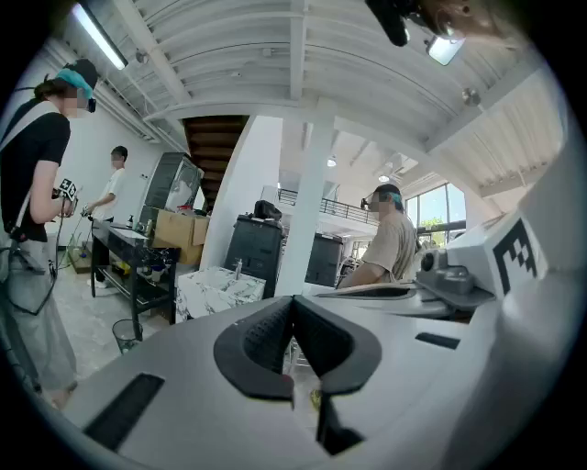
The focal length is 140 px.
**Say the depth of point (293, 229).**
43.9 inches

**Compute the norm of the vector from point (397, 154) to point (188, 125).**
255.6 inches

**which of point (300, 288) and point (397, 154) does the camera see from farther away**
point (397, 154)

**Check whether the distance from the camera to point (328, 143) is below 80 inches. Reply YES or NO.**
YES

